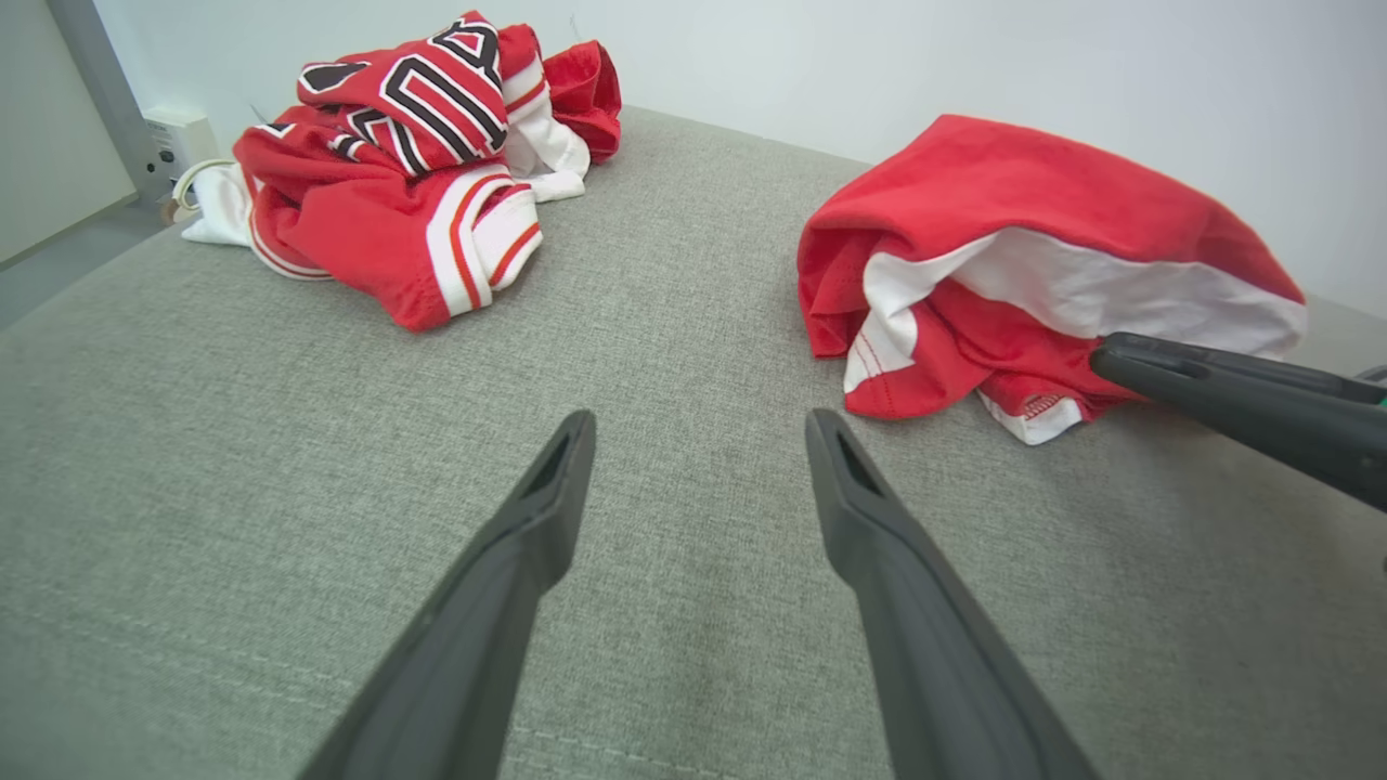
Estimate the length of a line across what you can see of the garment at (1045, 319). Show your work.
Real size ~ 10.3 cm
Endpoints: (1024, 443), (1077, 142)
Size in pixels = sqrt((1077 - 1024)**2 + (443 - 142)**2) = 306 px
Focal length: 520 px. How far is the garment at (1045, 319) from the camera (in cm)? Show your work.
Depth = focal length * real size / size in pixels = 520 * 10.3 / 306 = 17.5 cm
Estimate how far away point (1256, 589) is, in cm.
17.0
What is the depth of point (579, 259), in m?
0.233
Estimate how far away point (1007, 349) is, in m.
0.189
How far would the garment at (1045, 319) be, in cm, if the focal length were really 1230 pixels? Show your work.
Depth = focal length * real size / size in pixels = 1230 * 10.3 / 306 = 41.4 cm
